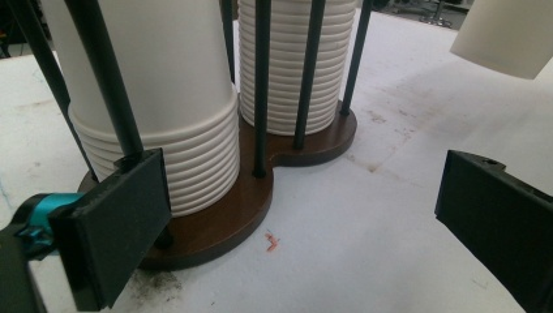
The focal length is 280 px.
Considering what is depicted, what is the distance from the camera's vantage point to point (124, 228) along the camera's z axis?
2.59 inches

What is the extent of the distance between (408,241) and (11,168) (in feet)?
0.798

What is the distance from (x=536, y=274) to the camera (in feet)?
0.208

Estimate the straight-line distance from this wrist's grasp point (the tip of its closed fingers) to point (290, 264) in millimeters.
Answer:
51

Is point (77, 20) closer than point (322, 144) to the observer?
Yes

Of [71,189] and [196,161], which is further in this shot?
[71,189]

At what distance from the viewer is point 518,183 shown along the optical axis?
0.070m

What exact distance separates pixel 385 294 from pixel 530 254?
7.5 centimetres

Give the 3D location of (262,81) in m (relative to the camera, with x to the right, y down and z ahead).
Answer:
(-0.007, -0.035, 0.133)

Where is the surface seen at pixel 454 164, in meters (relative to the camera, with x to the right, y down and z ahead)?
(0.055, 0.003, 0.087)

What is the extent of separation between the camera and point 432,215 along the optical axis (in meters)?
0.166

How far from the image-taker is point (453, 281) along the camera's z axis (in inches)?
5.32

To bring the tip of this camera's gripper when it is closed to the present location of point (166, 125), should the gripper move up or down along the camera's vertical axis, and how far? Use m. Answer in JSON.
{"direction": "up", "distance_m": 0.020}

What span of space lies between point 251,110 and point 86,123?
109mm

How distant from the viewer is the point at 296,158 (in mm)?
189

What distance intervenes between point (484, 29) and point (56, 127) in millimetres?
324

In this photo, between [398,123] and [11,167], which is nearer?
[11,167]

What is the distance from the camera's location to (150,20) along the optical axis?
9.2 centimetres

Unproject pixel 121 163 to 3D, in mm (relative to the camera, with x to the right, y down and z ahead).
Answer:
(-41, 2, 75)

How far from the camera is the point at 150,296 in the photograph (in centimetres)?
12.1

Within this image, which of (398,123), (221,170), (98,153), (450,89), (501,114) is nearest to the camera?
(98,153)

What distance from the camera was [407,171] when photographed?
0.647 feet

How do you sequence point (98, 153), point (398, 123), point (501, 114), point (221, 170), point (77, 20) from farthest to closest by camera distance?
point (501, 114) > point (398, 123) > point (221, 170) > point (98, 153) > point (77, 20)

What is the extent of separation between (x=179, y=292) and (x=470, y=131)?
258mm

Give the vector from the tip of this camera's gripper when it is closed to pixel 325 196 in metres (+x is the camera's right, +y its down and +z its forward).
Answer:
(0.020, 0.017, 0.060)

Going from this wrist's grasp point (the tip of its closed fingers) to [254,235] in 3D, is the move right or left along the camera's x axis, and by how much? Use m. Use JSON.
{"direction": "left", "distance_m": 0.021}

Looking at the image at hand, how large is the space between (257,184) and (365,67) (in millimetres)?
258
